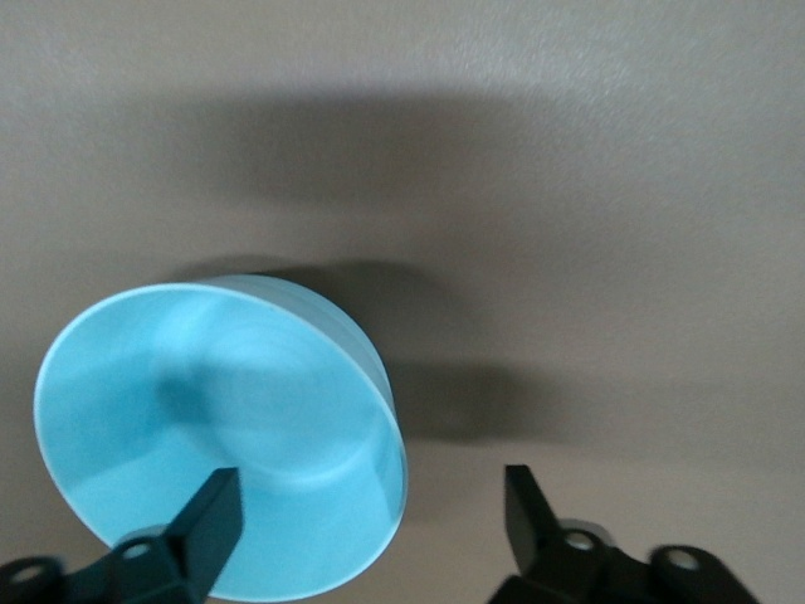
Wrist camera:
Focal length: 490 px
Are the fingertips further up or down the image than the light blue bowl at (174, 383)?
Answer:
Down.
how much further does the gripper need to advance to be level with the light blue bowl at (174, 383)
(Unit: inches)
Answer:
1.4 inches.
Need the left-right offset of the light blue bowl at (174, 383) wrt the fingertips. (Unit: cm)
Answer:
8.2 centimeters left.
